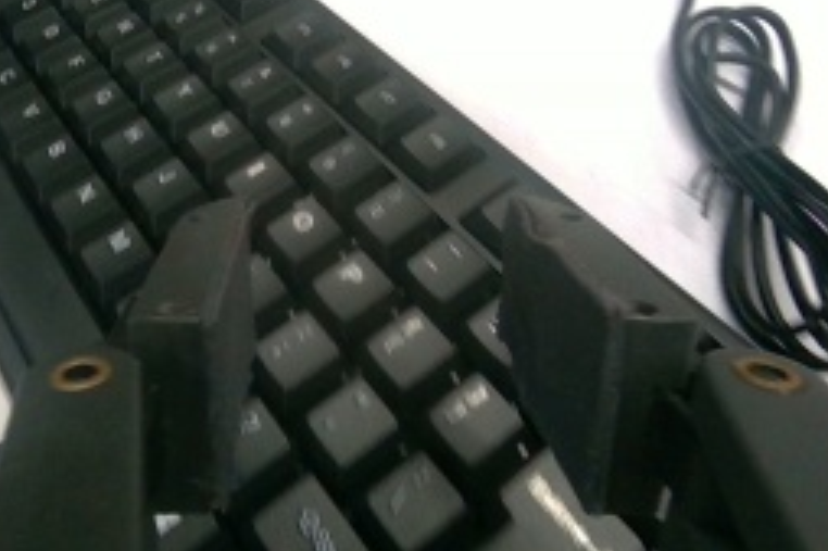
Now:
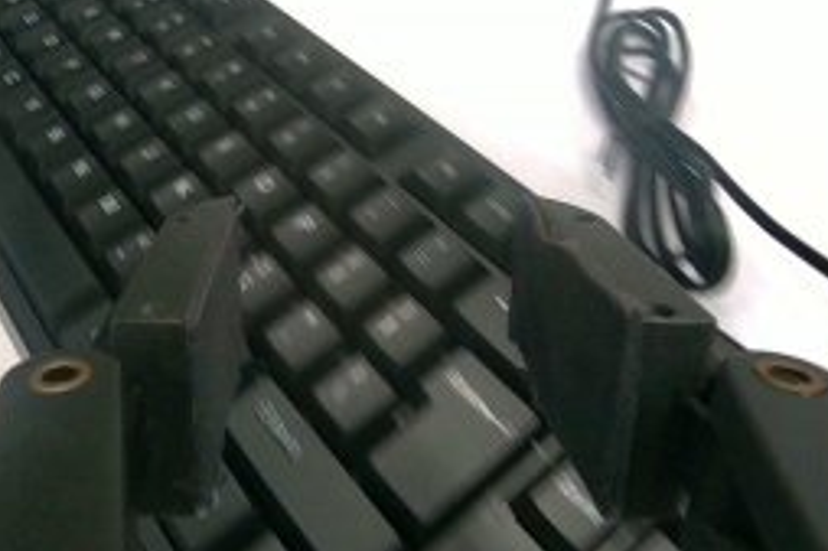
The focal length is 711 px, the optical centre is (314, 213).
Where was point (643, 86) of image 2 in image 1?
[739, 100]
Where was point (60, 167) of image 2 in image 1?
[61, 190]
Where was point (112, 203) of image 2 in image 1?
[121, 238]
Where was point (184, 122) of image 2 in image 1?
[205, 137]
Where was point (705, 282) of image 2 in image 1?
out of view
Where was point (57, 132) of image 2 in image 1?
[59, 146]
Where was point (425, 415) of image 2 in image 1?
[505, 537]
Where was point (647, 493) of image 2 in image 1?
on the gripper
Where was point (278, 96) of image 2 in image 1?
[317, 109]
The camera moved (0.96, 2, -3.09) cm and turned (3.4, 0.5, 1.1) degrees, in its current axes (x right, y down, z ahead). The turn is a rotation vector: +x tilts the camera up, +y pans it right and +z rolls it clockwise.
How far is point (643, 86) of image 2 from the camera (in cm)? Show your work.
Match in image 1: (739, 100)
Lens distortion: small
With the camera's turn undone = (739, 100) rotated by (-3.4, -0.5, -1.1) degrees = (725, 135)
Shift in x = 725 − 643 = 82 px
Pixels from centre = 725 − 314 = 411 px
Depth = (focal length × move right − pixels from centre × move ahead) ÷ shift = (711 × 0.96 − 411 × (-3.09)) ÷ 82 = (682.56 − (-1269.99)) ÷ 82 = 1952.55 ÷ 82 = 23.8 cm
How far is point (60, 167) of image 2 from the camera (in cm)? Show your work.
Match in image 1: (61, 190)
Lens distortion: small
With the camera's turn undone = (61, 190) rotated by (-3.4, -0.5, -1.1) degrees = (54, 237)
Shift in y = 237 − 167 = 70 px
Pixels from centre = 237 − 213 = 24 px
Depth = (focal length × move down − pixels from centre × move ahead) ÷ shift = (711 × 2 − 24 × (-3.09)) ÷ 70 = (1422 − (-74.16)) ÷ 70 = 1496.16 ÷ 70 = 21.4 cm
